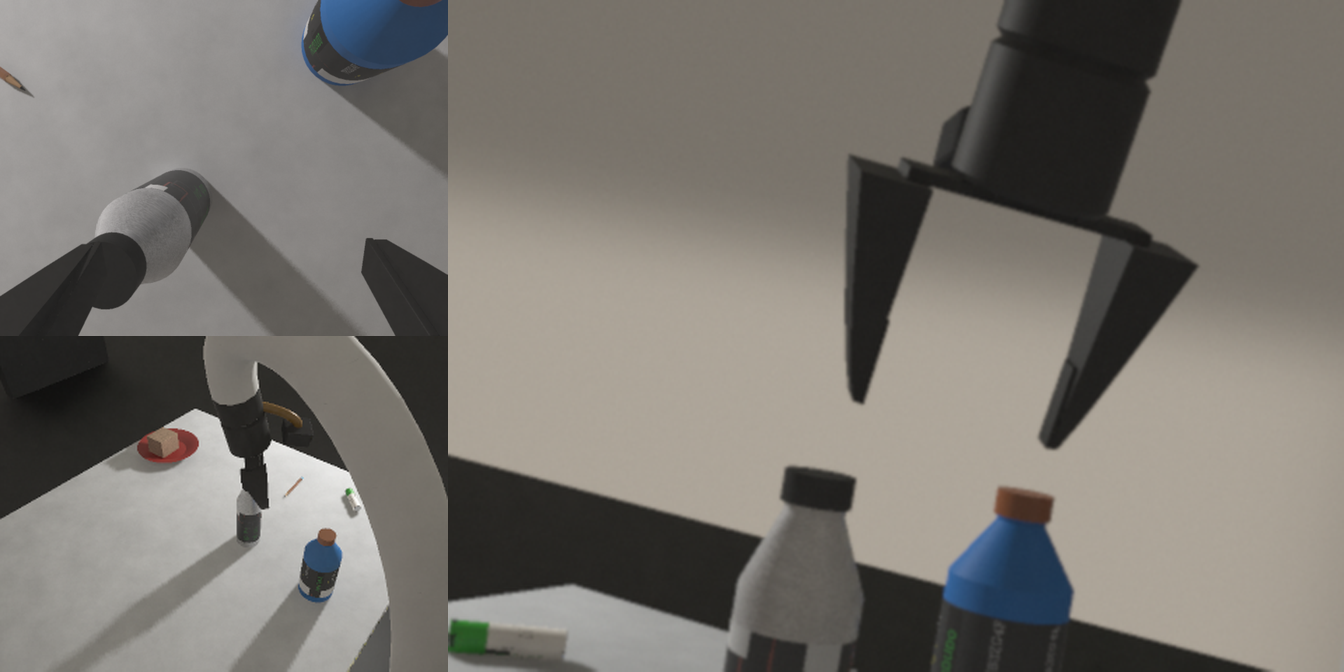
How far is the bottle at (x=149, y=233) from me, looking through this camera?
17.4 cm
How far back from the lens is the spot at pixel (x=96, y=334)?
33.2 cm
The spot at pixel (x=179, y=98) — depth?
29.7 cm
